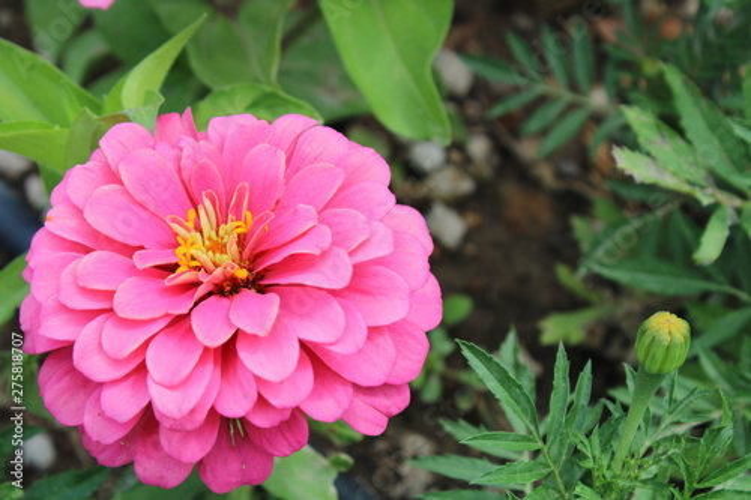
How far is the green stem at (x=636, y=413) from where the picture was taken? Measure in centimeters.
Somewhere near 30.5 centimeters.

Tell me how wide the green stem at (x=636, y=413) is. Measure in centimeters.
Roughly 0.3 centimeters.

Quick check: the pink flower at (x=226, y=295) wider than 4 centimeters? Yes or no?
Yes.

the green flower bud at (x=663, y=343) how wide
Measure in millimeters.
Around 13 millimeters across.

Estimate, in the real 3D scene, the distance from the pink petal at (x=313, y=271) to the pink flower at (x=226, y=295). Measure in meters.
0.027 meters or so.

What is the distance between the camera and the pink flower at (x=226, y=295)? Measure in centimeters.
The pink flower at (x=226, y=295) sits about 32.6 centimeters away.

